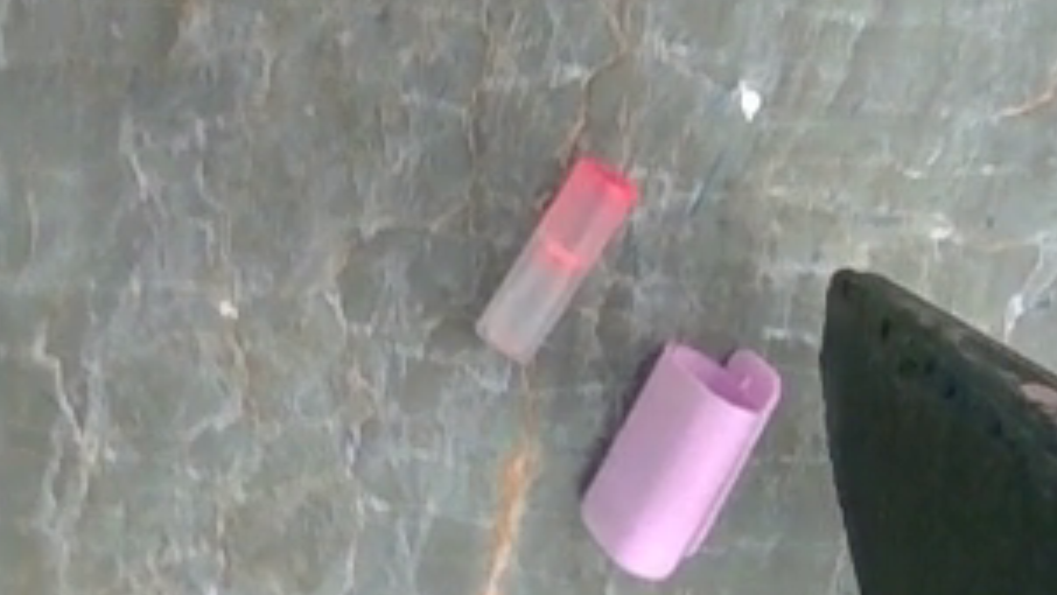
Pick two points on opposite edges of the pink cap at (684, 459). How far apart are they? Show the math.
True size ≈ 2.2 cm
Endpoints: (625, 427), (729, 484)
Apparent size = sqrt((729 - 625)^2 + (484 - 427)^2) = 119 px
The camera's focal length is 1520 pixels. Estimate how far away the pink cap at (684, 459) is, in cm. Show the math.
Depth = focal length * true size / apparent size = 1520 * 2.2 / 119 = 28.1 cm
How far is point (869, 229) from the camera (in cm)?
28.4
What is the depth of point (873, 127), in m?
0.280
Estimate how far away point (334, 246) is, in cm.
29.2
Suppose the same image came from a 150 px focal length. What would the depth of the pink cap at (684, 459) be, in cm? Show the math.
Depth = focal length * true size / apparent size = 150 * 2.2 / 119 = 2.8 cm
